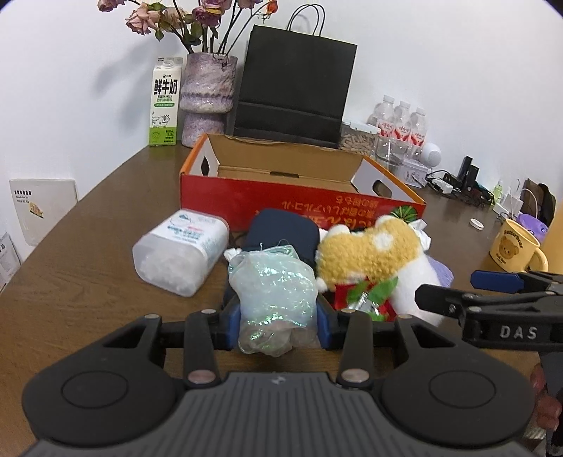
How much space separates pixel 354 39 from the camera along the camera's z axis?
560 millimetres

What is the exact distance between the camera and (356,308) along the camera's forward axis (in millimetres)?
194

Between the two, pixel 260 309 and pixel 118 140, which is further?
pixel 118 140

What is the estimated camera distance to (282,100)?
560 mm

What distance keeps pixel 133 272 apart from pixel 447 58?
981mm

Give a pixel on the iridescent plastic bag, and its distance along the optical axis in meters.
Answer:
(272,291), 0.129 meters

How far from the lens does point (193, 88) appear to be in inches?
20.10

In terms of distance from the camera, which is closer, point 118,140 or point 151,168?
point 151,168

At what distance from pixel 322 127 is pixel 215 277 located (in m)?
0.49

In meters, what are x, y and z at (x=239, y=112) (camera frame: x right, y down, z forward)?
(-0.092, -0.288, 0.564)

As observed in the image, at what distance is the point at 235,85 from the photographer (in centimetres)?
58.4

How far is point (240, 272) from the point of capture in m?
0.14

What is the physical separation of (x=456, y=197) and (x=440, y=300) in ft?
2.40

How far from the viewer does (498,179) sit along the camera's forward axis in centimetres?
82.3

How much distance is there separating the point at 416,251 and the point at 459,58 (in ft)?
2.78

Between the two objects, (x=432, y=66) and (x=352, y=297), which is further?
(x=432, y=66)

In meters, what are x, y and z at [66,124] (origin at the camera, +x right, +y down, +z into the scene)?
(-0.702, -0.364, 0.594)

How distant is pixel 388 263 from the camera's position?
21.3 cm
